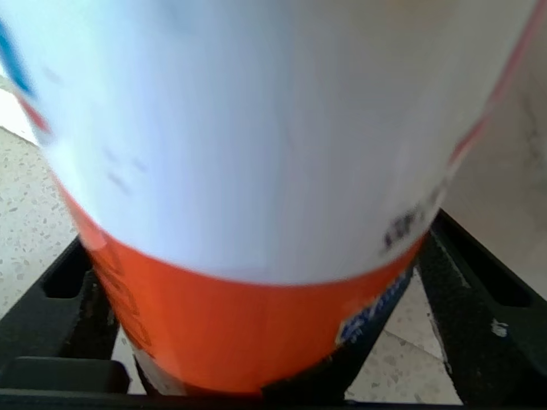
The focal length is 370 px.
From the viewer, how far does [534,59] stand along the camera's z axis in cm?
10.4

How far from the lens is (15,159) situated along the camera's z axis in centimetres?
26.1

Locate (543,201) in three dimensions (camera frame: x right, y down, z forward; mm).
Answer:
(86, -1, 125)

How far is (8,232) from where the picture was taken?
0.210m

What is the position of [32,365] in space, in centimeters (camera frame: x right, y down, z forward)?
(-3.9, 2.6, 5.5)

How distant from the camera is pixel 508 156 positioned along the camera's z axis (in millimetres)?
122

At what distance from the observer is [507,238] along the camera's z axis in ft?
0.461

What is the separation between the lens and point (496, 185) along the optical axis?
0.425 ft

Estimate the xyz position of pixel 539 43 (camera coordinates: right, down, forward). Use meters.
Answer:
(0.069, -0.042, 0.102)

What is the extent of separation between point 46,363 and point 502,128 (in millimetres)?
133

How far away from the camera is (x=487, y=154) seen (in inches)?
4.95

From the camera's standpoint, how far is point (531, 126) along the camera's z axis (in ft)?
0.372

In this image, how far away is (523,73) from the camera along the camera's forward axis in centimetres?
10.8

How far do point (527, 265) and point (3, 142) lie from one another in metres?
0.342

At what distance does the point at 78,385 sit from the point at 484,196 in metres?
0.135

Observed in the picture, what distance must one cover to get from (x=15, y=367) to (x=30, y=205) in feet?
0.695
